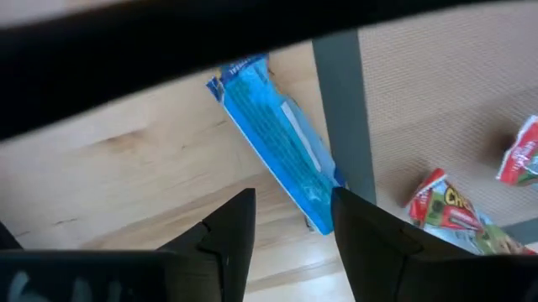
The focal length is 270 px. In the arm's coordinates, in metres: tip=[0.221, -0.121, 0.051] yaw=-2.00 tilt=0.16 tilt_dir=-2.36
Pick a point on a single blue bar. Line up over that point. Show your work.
Single blue bar: pixel (277, 147)
Where the gripper would land: (279, 160)
Error right in the picture ~ 0.000 m
Error up in the picture ~ 0.008 m
Picture right, in the arm's axes = (cos(yaw), sin(yaw)) = (cos(-2.00), sin(-2.00)) = (-0.416, -0.909)
Picture up, in the arm's axes = (-sin(yaw), cos(yaw)) = (0.909, -0.416)
Move = error right * picture right + error up * picture up = 0.000 * (-0.416, -0.909) + 0.008 * (0.909, -0.416) = (0.007, -0.003) m
Goal = tip + move = (0.221, -0.121) + (0.007, -0.003) = (0.228, -0.124) m
Distance to move = sqrt(0.007**2 + (-0.003)**2) = 0.008 m
Lined up before the move (within 0.02 m)? 0.008 < 0.02, so yes
